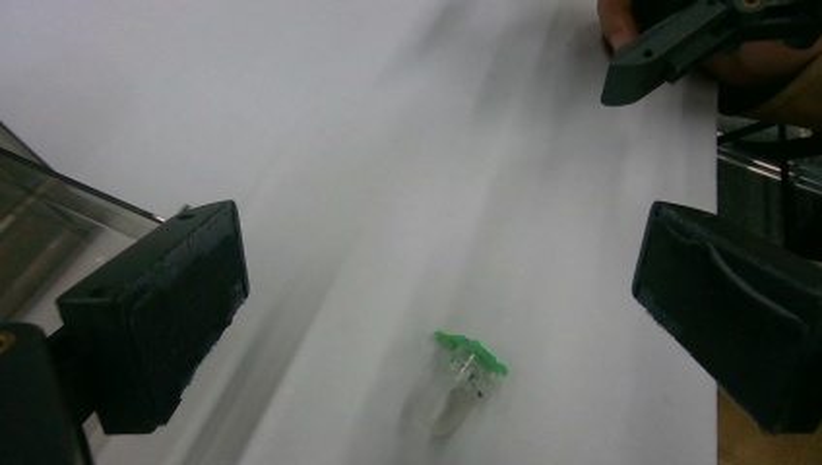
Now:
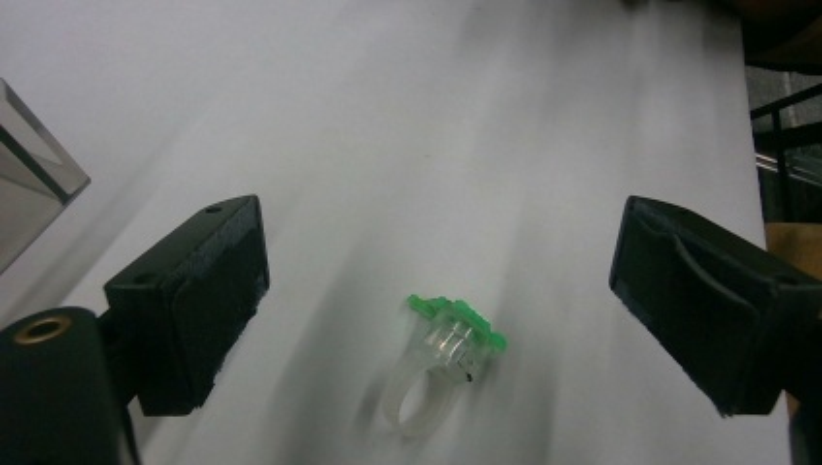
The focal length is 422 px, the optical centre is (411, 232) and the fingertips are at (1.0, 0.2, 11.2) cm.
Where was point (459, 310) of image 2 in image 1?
[473, 346]
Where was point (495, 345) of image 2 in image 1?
[498, 372]
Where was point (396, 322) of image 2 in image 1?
[426, 350]
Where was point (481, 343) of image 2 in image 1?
[489, 370]
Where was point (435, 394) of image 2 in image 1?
[455, 406]
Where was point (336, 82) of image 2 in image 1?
[375, 145]
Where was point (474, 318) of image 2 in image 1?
[483, 352]
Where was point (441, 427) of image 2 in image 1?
[458, 429]
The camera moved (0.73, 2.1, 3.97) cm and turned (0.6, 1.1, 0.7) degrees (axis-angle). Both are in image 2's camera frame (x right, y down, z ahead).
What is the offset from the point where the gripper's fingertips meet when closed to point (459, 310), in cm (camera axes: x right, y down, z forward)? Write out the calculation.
Match in image 1: (473, 346)
Lens distortion: small
Without the rotation = (473, 346) rotated by (-0.6, -1.1, -0.7) degrees = (466, 350)
Shift in y = 350 - 310 = 40 px
Pixels from centre = 350 - 232 = 118 px
Depth = (focal length * move down - pixels from centre * move ahead) / shift = (422 * 2.1 - 118 * 3.97) / 40 = (886.2 - 468.46) / 40 = 417.74 / 40 = 10.4 cm
Right of the camera = (x - centre x) * depth / focal length = (459 - 411) * 10.4 / 422 = 1.2 cm
Down from the camera = (y - centre y) * depth / focal length = (310 - 232) * 10.4 / 422 = 1.9 cm
From the fingertips = (right, down, depth) - fingertips = (1.2, 1.9, 10.4) - (1.0, 0.2, 11.2) = (0.2, 1.7, -0.8) cm
Between the fingers? maybe
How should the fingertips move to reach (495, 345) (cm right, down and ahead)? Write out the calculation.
Match in image 1: (498, 372)
Lens distortion: small
Without the rotation = (498, 372) rotated by (-0.6, -1.1, -0.7) degrees = (492, 375)
Shift in y = 375 - 345 = 30 px
Pixels from centre = 375 - 232 = 143 px
Depth = (focal length * move down - pixels from centre * move ahead) / shift = (422 * 2.1 - 143 * 3.97) / 30 = (886.2 - 567.71) / 30 = 318.49 / 30 = 10.6 cm
Right of the camera = (x - centre x) * depth / focal length = (495 - 411) * 10.6 / 422 = 2.1 cm
Down from the camera = (y - centre y) * depth / focal length = (345 - 232) * 10.6 / 422 = 2.8 cm
From the fingertips = (right, down, depth) - fingertips = (2.1, 2.8, 10.6) - (1.0, 0.2, 11.2) = (1.1, 2.6, -0.6) cm
Between the fingers? no
